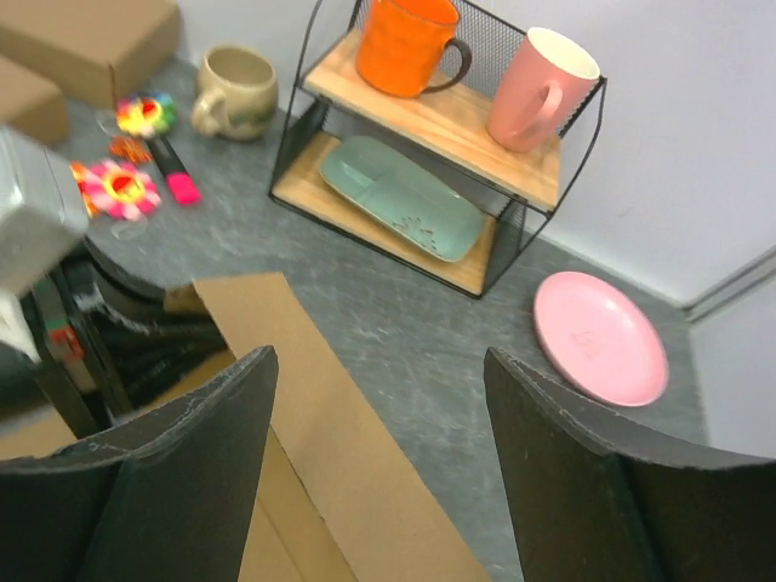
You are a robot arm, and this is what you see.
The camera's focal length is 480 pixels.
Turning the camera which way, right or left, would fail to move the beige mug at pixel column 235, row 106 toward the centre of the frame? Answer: Right.
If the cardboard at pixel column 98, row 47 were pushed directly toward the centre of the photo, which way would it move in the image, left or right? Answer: Right.
